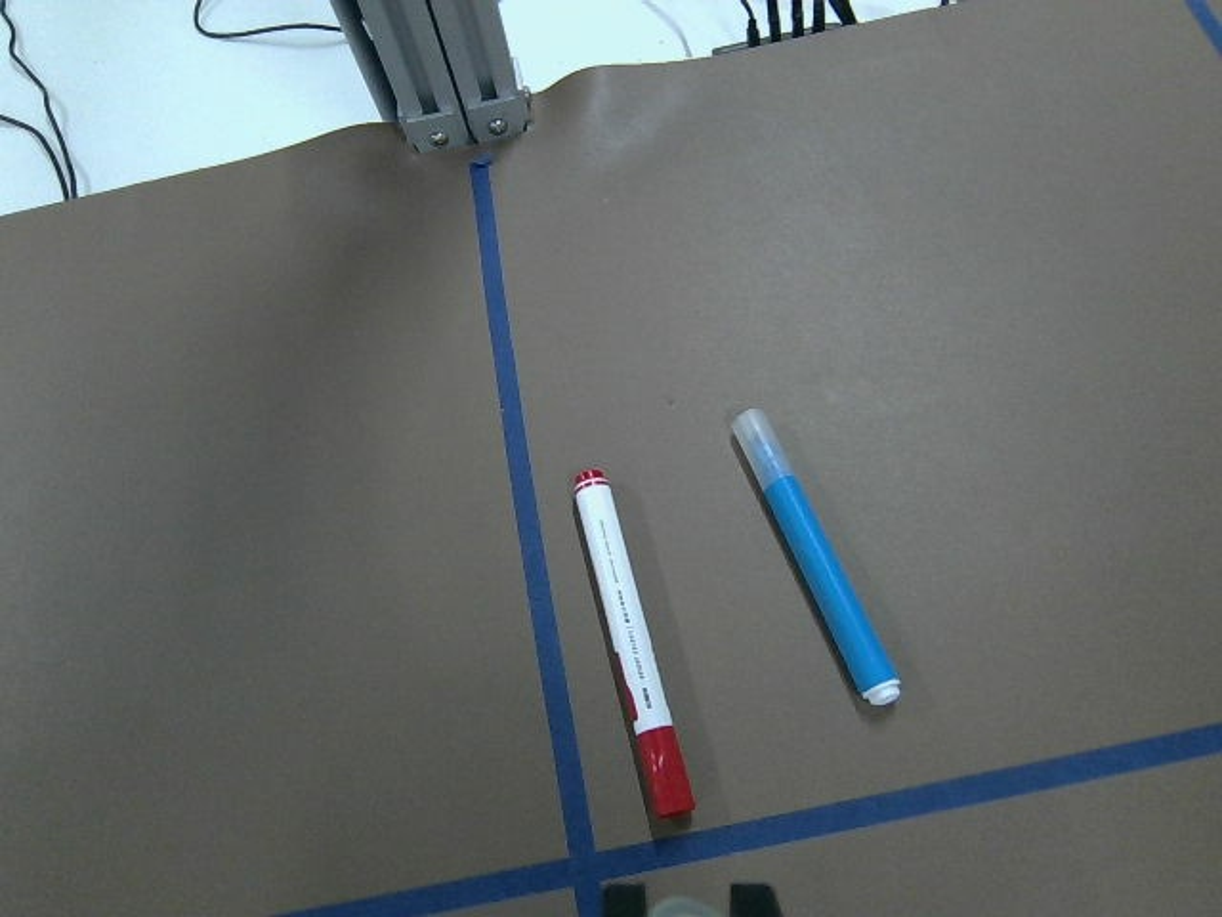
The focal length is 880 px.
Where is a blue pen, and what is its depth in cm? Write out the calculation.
Location: (863, 654)
Opposite edges: (742, 413), (888, 703)
Size in pixels = √((888 - 742)² + (703 - 413)²) = 325 px
Physical size ≈ 13.9 cm
Distance = focal length · physical size / size in pixels = 880 · 13.9 / 325 = 37.6 cm
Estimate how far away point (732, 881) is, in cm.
33.1
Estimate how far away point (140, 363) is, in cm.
46.4
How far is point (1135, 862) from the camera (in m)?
0.32
